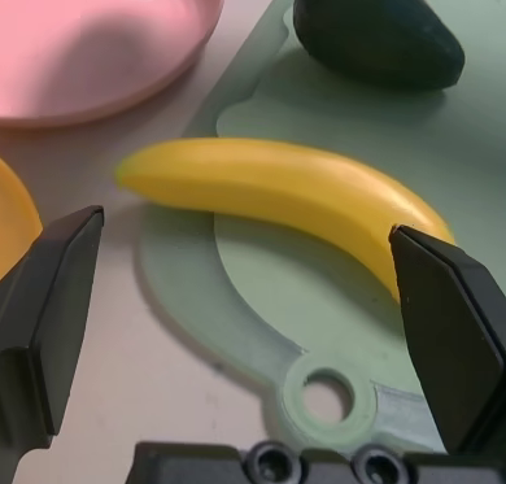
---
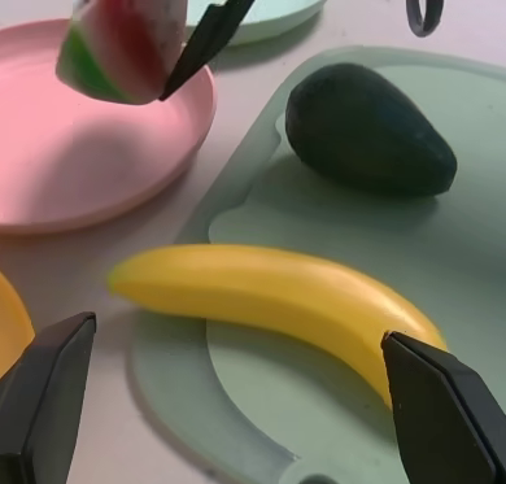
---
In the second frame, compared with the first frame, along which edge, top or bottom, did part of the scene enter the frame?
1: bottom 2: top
2: top
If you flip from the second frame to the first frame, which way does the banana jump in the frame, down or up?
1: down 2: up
2: up
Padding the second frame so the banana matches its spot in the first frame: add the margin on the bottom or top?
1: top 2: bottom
2: bottom
